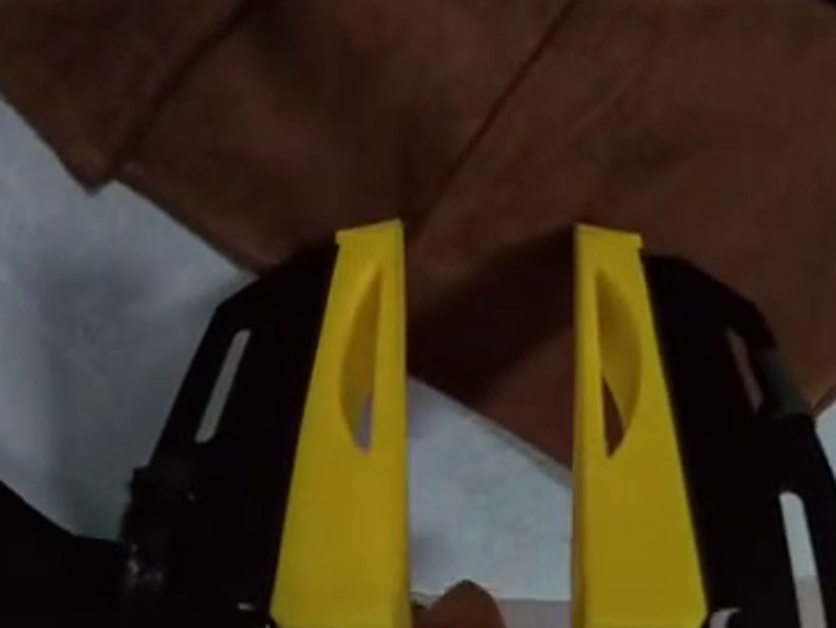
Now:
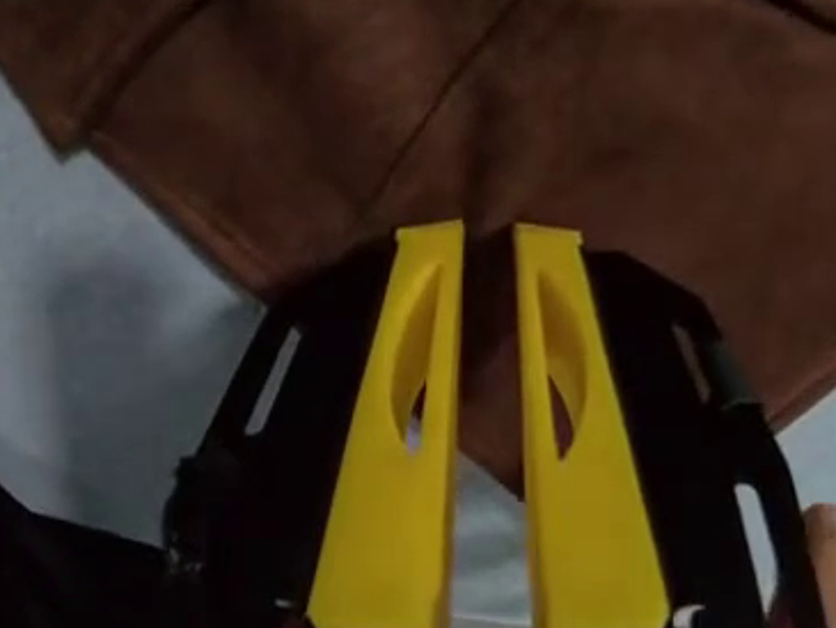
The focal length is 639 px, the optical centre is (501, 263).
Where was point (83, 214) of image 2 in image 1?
[117, 241]
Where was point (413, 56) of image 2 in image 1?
[465, 67]
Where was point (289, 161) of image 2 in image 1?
[342, 181]
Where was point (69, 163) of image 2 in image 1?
[99, 195]
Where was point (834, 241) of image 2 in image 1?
out of view
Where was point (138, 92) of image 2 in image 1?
[173, 122]
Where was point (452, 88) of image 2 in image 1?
[507, 97]
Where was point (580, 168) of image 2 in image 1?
[639, 169]
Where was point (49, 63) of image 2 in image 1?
[72, 98]
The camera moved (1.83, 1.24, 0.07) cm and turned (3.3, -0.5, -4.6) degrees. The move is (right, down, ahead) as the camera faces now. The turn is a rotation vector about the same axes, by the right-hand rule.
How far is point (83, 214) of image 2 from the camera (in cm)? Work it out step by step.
Match in image 1: (117, 241)
Lens distortion: too large to triangulate
Depth ≈ 18.6 cm
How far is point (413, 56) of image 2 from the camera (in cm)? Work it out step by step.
Match in image 1: (465, 67)
Lens distortion: small
Without the rotation = (465, 67) rotated by (-3.3, 0.5, 4.6) degrees = (485, 105)
Shift in x = 485 - 413 = 72 px
Pixels from centre = 485 - 501 = -16 px
Depth = (focal length · move right - pixels from centre · move ahead) / shift = (639 · 1.83 - (-16) · 0.07) / 72 = (1169.37 - (-1.12)) / 72 = 1170.49 / 72 = 16.3 cm
